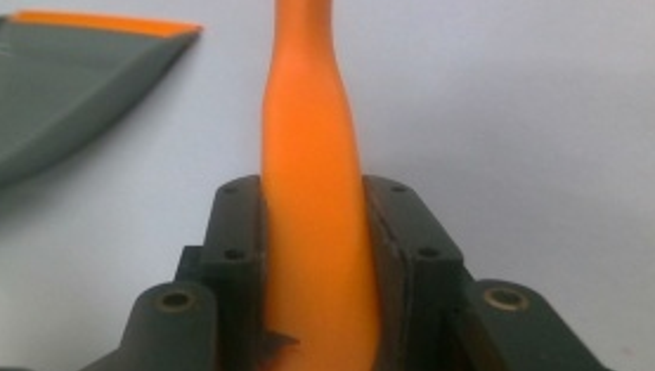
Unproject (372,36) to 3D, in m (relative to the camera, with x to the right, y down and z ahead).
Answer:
(0.019, -0.065, 0.229)

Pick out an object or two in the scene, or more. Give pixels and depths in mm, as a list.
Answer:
- dustpan [15,102]: 285 mm
- bench [568,83]: 187 mm

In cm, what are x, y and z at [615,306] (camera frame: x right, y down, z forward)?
(7.6, 3.2, 14.5)

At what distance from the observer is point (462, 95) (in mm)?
197

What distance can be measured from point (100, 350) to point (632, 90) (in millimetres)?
203

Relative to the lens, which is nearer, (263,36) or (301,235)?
(301,235)

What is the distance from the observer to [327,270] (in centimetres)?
8.8

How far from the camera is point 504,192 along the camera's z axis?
0.171 m

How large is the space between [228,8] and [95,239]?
0.471 ft

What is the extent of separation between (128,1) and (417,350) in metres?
0.307

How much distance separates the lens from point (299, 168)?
9.3 cm

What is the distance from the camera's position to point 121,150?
0.777 feet

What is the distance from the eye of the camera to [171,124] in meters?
0.236

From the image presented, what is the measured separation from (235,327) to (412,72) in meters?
0.157

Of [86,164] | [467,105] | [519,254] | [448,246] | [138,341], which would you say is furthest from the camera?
[86,164]

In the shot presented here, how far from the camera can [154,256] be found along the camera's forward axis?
19.6 cm

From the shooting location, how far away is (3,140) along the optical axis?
0.267 m

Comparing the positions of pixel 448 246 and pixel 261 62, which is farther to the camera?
pixel 261 62
